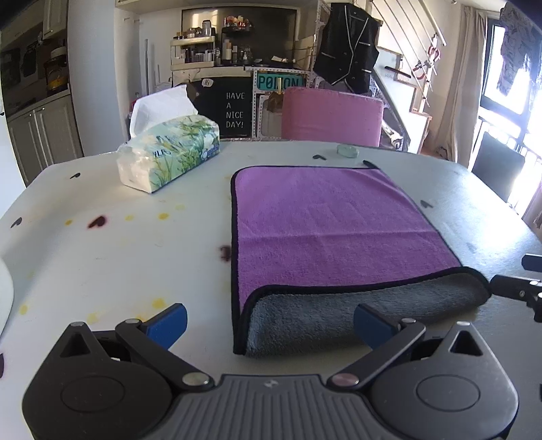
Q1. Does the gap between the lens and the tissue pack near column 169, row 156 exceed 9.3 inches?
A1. Yes

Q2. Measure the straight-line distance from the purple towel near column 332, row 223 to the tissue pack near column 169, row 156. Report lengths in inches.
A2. 9.7 inches

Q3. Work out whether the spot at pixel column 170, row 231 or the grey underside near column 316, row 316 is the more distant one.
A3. The spot at pixel column 170, row 231

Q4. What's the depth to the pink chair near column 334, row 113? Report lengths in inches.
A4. 59.3 inches

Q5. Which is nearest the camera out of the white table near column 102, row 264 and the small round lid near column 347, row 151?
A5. The white table

